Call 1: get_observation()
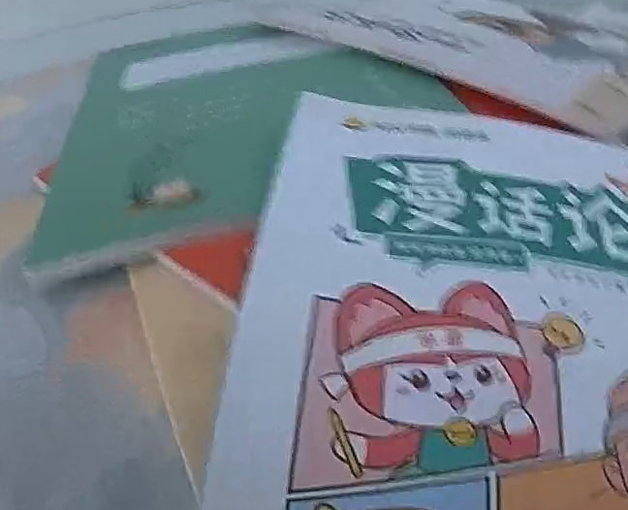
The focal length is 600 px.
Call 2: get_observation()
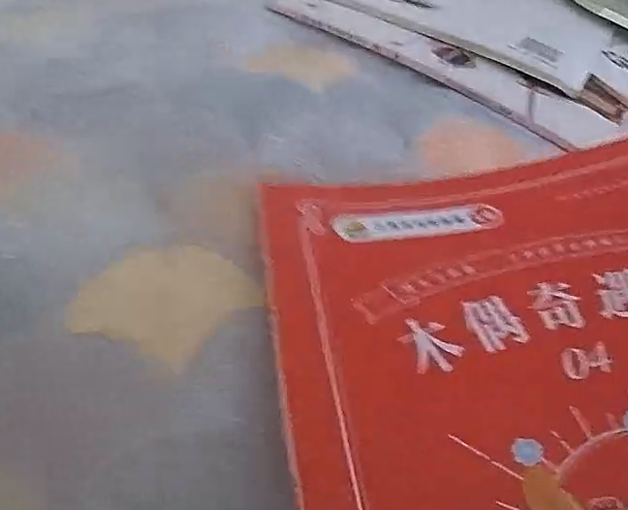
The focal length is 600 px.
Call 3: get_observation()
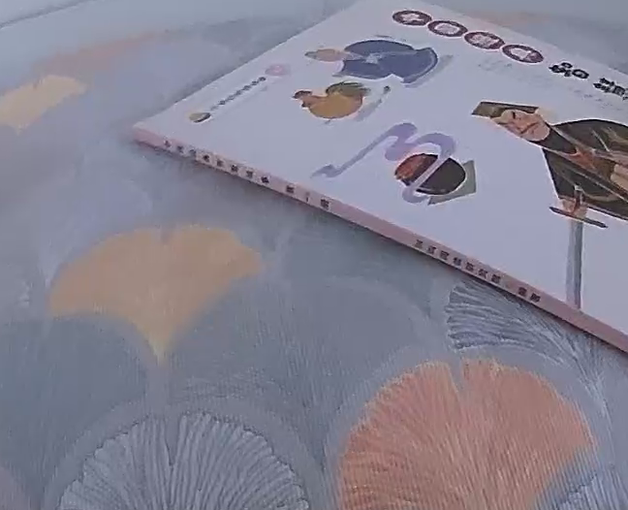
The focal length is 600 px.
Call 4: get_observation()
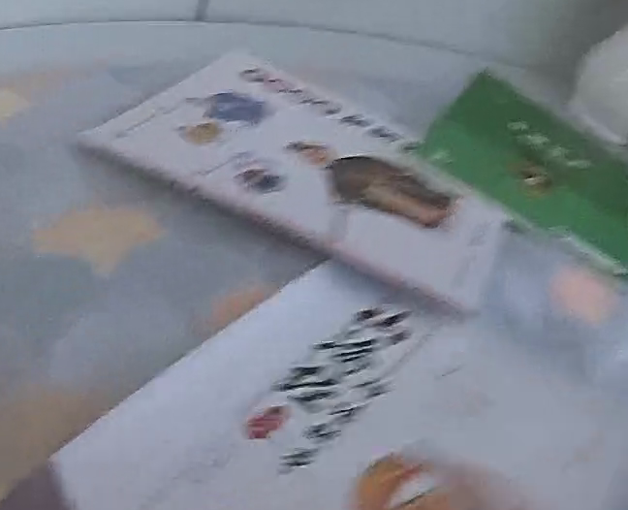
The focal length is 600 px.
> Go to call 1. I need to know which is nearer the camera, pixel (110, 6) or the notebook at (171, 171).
notebook at (171, 171)
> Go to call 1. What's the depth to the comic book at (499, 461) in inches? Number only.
5
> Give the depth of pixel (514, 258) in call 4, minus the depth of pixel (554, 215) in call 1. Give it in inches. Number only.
6
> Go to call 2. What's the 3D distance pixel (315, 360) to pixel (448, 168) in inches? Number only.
5
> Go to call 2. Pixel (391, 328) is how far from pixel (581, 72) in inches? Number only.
9
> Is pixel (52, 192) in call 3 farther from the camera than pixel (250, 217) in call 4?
No
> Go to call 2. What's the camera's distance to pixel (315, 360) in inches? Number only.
6
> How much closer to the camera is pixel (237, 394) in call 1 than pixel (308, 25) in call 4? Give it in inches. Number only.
14
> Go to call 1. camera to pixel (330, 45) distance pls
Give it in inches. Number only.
12
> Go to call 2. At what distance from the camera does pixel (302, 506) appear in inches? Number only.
5
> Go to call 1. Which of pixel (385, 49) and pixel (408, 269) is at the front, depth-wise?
pixel (408, 269)
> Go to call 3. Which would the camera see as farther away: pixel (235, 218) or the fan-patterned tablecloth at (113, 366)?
pixel (235, 218)
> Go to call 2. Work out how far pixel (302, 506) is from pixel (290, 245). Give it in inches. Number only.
3
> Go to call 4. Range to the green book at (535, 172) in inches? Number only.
16
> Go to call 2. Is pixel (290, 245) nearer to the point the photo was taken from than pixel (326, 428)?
No
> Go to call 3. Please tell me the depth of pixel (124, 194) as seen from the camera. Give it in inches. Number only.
7
